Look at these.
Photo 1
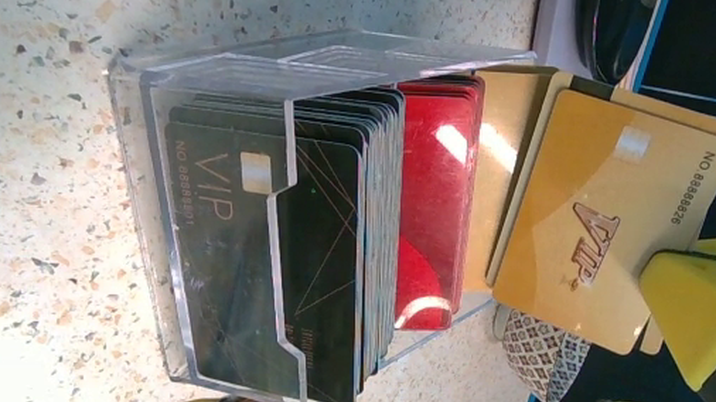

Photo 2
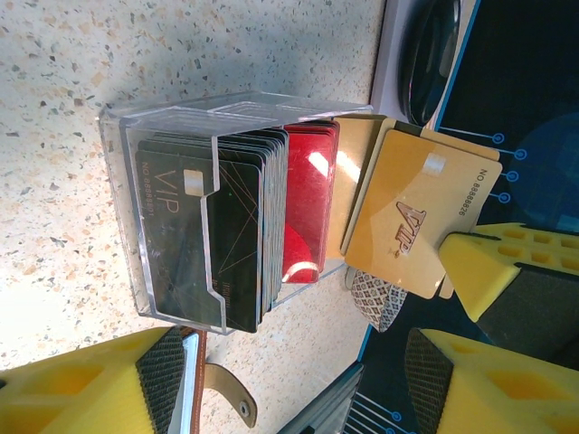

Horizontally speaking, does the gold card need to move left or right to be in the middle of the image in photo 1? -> left
